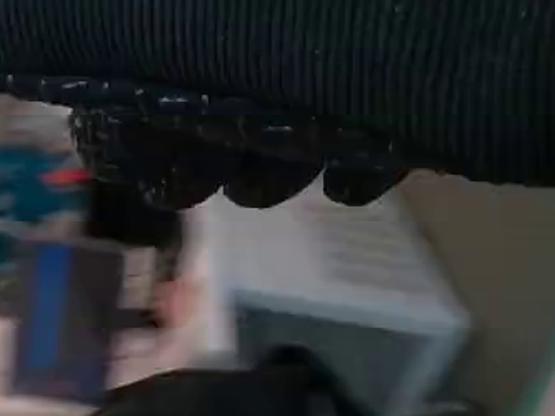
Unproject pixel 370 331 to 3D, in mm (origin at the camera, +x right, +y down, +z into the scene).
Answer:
(265, 361, 1966)

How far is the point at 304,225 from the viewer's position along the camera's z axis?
217.1 cm

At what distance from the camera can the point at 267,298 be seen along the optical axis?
1794 mm

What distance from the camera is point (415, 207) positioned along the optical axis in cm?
246.0

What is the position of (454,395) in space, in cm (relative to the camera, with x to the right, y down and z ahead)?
(49.9, 53.9, 196.0)

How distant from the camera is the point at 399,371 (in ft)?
6.777

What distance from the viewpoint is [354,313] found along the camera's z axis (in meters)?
1.872

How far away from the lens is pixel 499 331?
6.068 feet

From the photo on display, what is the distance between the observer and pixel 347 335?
6.427ft

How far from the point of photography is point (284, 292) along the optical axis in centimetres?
181.3

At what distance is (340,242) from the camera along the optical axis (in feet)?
7.067

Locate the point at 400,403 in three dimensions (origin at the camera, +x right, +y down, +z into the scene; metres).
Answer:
(0.380, 0.612, 2.111)
